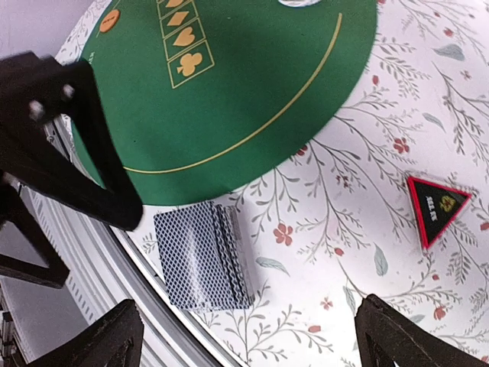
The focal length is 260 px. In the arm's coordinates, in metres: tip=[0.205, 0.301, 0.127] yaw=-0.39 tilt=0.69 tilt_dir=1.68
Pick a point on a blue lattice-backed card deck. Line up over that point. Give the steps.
Blue lattice-backed card deck: pixel (199, 237)
Spot straight below the gripper: (303, 266)
Error right in the image ≈ -0.078 m
Error up in the image ≈ 0.025 m
Image right, in the arm's axes = (cos(yaw), sin(yaw)) = (cos(-0.39), sin(-0.39)) = (0.925, -0.380)
Image up, in the arm's axes = (-sin(yaw), cos(yaw)) = (0.380, 0.925)
Move = error right × image right + error up × image up = -0.078 × (0.925, -0.380) + 0.025 × (0.380, 0.925) = (-0.063, 0.053) m
New position = tip + move = (0.205, 0.301) + (-0.063, 0.053) = (0.142, 0.354) m
Length of the move = √((-0.063)² + 0.053²) = 0.082 m
Lined up already (within 0.02 m)? 0.082 ≥ 0.02, so no
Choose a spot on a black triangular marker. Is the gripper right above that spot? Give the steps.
Black triangular marker: pixel (437, 202)
Spot straight below the gripper: (303, 266)
Error right in the image ≈ 0.113 m
Error up in the image ≈ 0.043 m
Image right, in the arm's axes = (cos(yaw), sin(yaw)) = (cos(-0.39), sin(-0.39)) = (0.925, -0.380)
Image up, in the arm's axes = (-sin(yaw), cos(yaw)) = (0.380, 0.925)
Move = error right × image right + error up × image up = 0.113 × (0.925, -0.380) + 0.043 × (0.380, 0.925) = (0.121, -0.003) m
New position = tip + move = (0.205, 0.301) + (0.121, -0.003) = (0.326, 0.298) m
Length of the move = √(0.121² + (-0.003)²) = 0.121 m
Lined up (within 0.02 m)? 0.121 ≥ 0.02, so no
